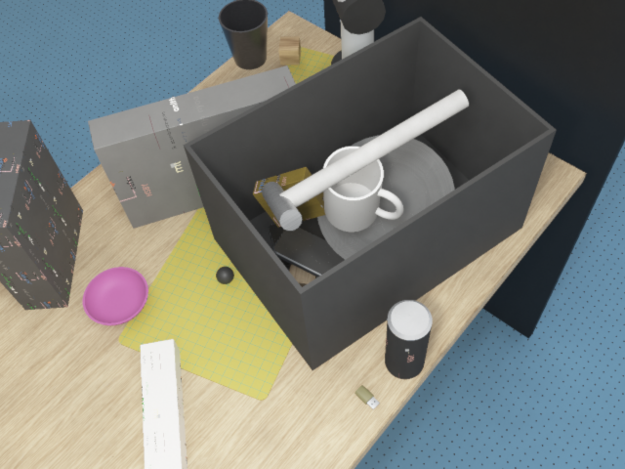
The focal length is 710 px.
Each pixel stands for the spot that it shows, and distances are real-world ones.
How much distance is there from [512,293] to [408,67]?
84.5cm

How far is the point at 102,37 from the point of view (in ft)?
8.261

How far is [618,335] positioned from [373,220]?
1106 millimetres

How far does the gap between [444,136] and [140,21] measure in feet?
5.828

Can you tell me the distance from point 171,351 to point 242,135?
11.73 inches

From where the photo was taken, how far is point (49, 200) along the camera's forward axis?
3.239 ft

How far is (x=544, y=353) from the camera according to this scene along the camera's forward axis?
1.791 meters

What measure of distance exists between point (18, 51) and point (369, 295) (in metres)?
2.083

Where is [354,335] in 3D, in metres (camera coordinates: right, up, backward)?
(0.056, -0.135, -0.951)

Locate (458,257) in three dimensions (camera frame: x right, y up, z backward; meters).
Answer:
(0.201, -0.032, -0.979)

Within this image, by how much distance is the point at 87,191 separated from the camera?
3.741ft

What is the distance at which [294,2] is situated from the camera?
2.561 meters

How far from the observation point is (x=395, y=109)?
3.634 ft

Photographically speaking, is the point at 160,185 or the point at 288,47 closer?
the point at 160,185

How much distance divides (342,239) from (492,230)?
0.691 ft

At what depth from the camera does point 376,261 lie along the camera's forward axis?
0.825 m

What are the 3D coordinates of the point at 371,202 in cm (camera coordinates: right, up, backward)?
(7.7, 4.1, -92.3)

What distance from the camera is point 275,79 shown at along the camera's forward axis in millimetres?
982

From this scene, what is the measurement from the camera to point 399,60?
102.3 cm

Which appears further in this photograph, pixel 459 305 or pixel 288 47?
pixel 288 47
